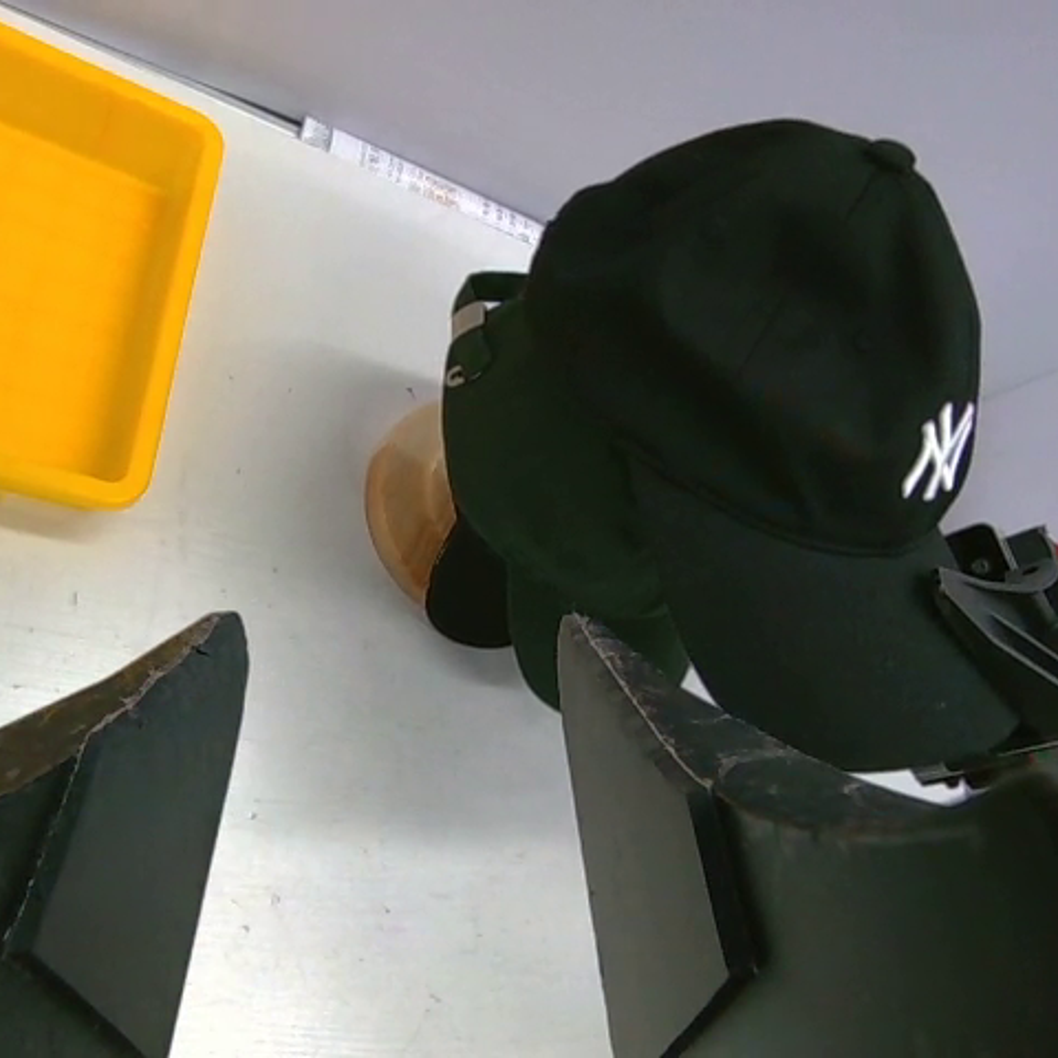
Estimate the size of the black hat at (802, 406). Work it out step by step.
Actual span ≈ 24.2 cm
Edge pixels: (678, 148), (970, 753)
Span in pixels = sqrt((970 - 678)^2 + (753 - 148)^2) = 672 px
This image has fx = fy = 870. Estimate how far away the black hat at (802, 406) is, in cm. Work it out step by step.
Depth = focal length * actual span / span in pixels = 870 * 24.2 / 672 = 31.3 cm
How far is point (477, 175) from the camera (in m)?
0.675
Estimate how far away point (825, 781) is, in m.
0.077
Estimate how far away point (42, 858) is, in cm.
7.4
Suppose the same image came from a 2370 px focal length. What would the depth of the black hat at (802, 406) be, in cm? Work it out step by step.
Depth = focal length * actual span / span in pixels = 2370 * 24.2 / 672 = 85.3 cm
